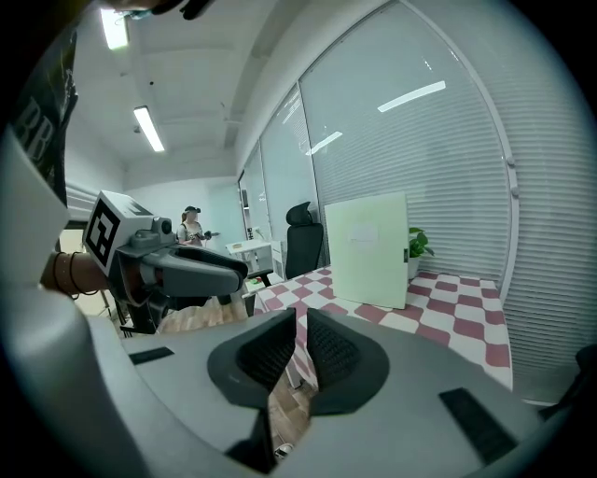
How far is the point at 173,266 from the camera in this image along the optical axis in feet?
0.31

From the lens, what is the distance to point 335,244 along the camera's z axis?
0.45 metres

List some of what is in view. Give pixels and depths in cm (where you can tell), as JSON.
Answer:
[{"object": "potted plant", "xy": [414, 246], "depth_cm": 48.0}, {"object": "person", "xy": [191, 224]}]

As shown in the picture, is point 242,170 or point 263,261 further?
point 242,170

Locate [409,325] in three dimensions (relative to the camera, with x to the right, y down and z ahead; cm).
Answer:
(27.8, 22.0, 27.1)

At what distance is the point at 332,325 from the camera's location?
7.8 centimetres

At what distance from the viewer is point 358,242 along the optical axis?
0.39 m

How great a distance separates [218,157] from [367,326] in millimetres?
4527

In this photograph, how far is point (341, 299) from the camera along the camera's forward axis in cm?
46.5

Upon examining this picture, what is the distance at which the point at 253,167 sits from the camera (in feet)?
7.60

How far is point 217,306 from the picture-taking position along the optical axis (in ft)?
5.87

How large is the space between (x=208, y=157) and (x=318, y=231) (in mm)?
4013

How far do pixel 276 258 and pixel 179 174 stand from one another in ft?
11.87

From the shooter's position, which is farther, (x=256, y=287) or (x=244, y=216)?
(x=244, y=216)

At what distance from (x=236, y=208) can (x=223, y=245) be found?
1034mm

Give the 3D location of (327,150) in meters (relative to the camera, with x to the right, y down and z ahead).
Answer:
(0.198, -0.630, 0.907)

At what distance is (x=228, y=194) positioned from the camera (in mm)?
3455

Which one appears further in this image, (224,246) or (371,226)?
(224,246)
